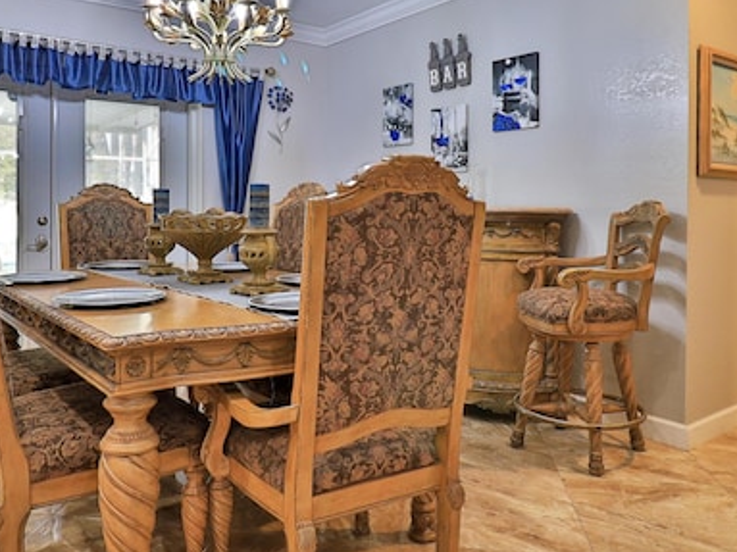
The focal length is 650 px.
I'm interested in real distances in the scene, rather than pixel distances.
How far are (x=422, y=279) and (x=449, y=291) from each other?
3.7 inches

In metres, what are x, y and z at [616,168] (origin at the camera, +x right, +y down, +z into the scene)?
(1.18, -0.52, 3.10)

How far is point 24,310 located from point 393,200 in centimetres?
132

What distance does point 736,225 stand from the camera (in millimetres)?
3127

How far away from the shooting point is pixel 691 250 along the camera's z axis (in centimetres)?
289

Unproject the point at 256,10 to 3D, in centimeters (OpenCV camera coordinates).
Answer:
(-49, -116, 273)

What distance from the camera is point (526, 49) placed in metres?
3.44

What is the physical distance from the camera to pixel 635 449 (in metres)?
2.92

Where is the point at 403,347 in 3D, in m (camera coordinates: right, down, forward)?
(0.08, 0.16, 1.50)

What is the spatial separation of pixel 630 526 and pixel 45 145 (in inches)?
142

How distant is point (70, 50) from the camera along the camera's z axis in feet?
12.2

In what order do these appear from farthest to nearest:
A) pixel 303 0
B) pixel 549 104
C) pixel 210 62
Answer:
1. pixel 303 0
2. pixel 549 104
3. pixel 210 62

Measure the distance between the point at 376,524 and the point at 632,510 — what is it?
0.90 meters

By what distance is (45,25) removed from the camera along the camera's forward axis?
3.68 meters

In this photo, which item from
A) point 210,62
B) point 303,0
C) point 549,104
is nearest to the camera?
point 210,62

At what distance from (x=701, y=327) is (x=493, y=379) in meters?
0.95

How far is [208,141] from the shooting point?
175 inches

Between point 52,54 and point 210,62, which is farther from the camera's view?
point 52,54

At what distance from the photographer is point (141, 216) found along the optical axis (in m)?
3.24

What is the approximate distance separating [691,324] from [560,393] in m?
0.65

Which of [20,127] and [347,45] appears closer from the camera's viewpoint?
[20,127]

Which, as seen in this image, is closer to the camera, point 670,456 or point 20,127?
point 670,456

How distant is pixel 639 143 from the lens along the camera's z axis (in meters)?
3.00
